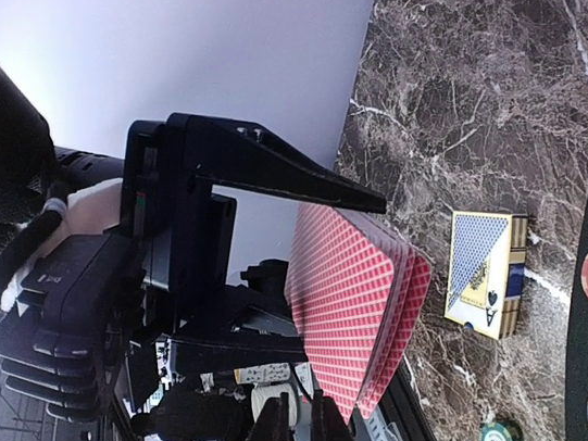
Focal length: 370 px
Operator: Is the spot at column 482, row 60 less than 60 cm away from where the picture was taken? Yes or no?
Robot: yes
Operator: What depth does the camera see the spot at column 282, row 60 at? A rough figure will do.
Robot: It's roughly 51 cm from the lens.
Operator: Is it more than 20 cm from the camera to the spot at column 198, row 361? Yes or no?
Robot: no
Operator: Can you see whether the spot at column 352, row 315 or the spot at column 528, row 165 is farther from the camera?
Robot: The spot at column 528, row 165 is further away.
